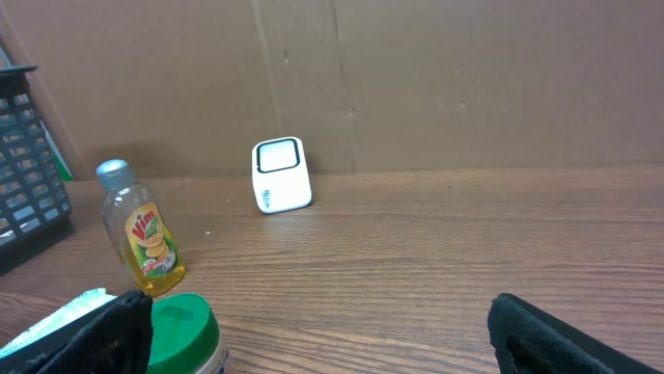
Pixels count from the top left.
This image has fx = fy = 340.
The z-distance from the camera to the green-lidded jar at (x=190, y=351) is 9 in.
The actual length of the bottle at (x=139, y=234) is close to 6 in.
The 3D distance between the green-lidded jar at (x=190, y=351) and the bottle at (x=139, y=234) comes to 8 in.
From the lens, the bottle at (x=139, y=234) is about 15 in away.
